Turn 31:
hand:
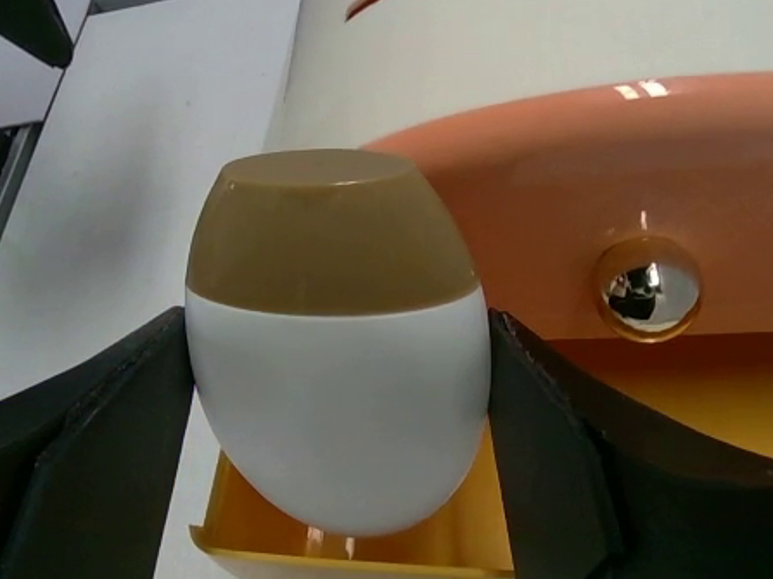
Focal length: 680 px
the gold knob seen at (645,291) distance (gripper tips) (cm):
6.5
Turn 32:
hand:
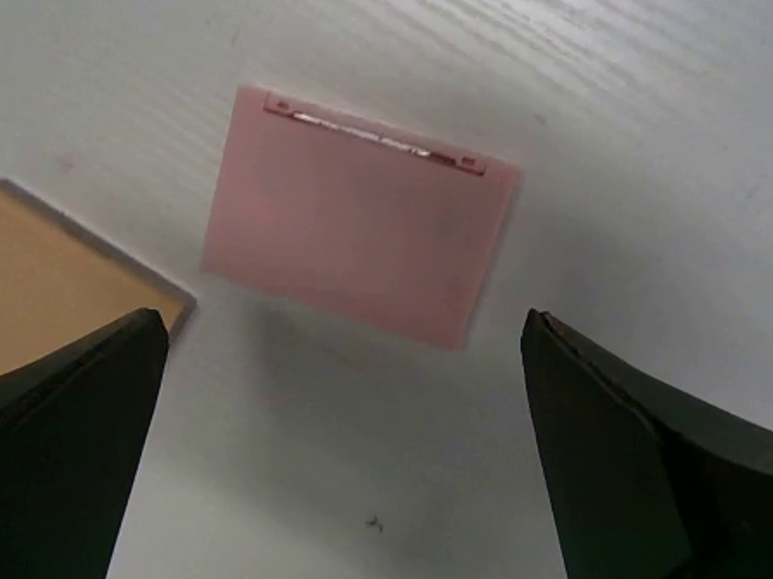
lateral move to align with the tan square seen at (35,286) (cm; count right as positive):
-9.0
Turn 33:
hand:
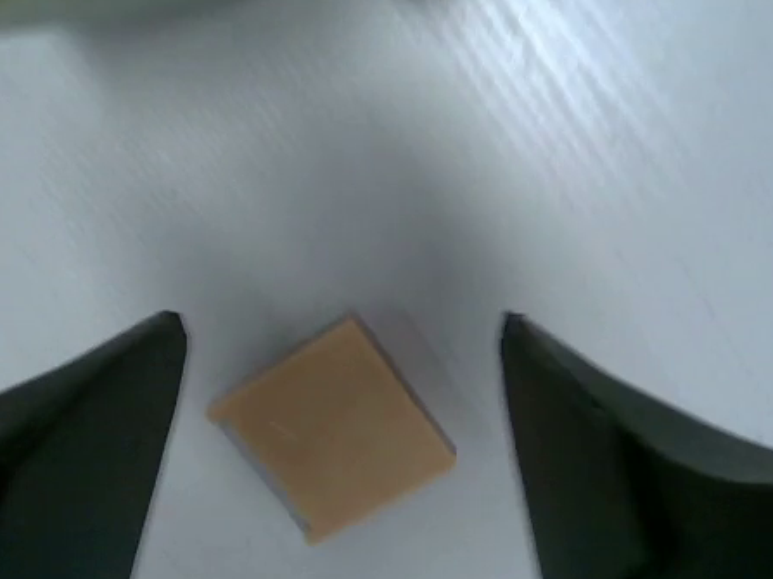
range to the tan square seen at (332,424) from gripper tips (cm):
10.6
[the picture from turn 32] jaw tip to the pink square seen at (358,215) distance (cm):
3.7
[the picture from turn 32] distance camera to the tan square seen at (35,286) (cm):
19.4
